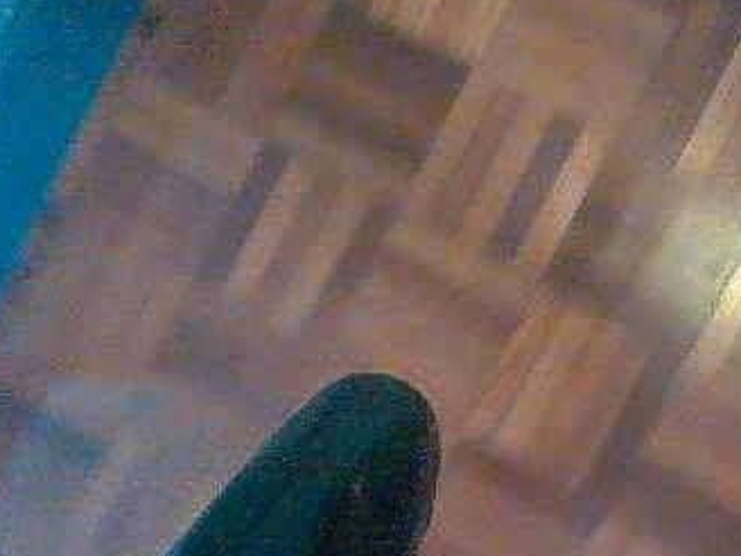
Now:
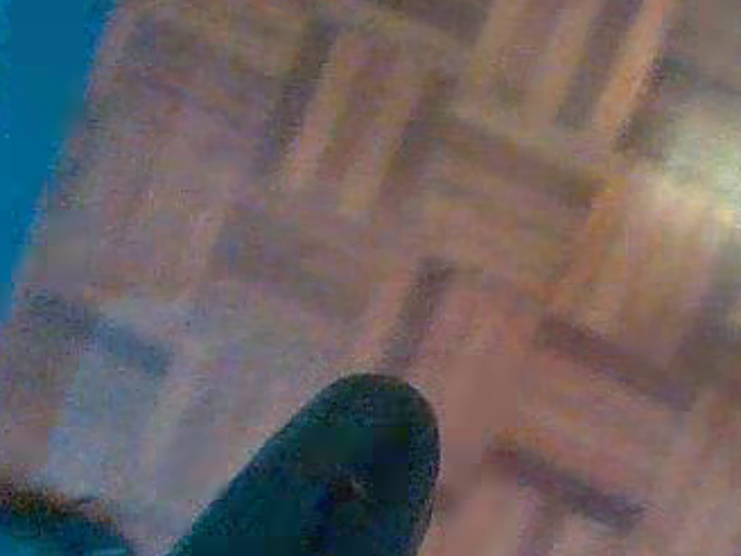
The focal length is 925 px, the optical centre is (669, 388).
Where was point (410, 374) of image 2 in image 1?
hidden
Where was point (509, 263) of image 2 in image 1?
[432, 383]
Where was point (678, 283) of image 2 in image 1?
[590, 412]
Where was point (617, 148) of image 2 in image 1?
[540, 282]
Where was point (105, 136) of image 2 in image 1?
[61, 240]
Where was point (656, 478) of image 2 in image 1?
out of view
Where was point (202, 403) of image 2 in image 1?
[129, 497]
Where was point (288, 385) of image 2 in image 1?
[213, 485]
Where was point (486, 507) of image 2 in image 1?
out of view
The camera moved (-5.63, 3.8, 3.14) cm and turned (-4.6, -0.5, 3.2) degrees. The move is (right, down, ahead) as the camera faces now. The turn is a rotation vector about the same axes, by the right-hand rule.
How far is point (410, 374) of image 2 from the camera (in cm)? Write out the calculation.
In image 1: hidden, so can't triangulate
Depth by eye ≈ 64.6 cm
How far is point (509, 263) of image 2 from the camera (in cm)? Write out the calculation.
In image 1: (432, 383)
Lens distortion: small
Without the rotation = (432, 383) rotated by (4.6, 0.5, -3.2) degrees = (438, 322)
Shift in x = 438 - 509 = -71 px
Pixels from centre = 438 - 669 = -231 px
Depth = (focal length · move right - pixels from centre · move ahead) / shift = (925 · (-5.63) - (-231) · 3.14) / (-71) = (-5207.75 - (-725.34)) / (-71) = -4482.41 / (-71) = 63.1 cm
